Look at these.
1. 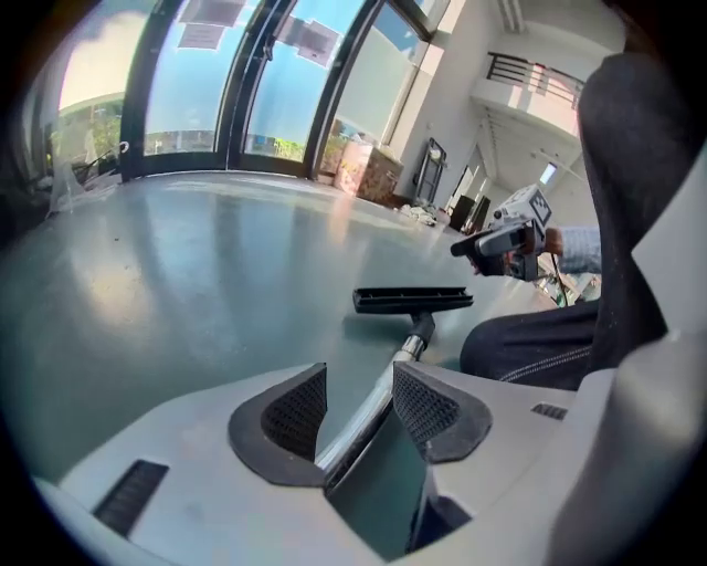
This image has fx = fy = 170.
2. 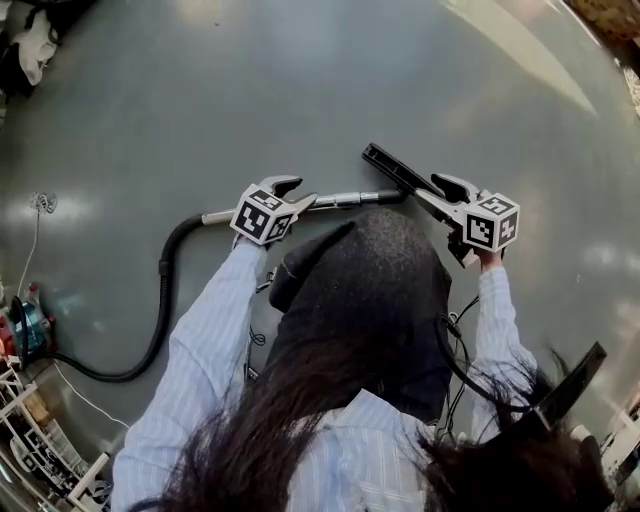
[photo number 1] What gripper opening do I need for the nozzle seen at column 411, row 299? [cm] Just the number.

5.3

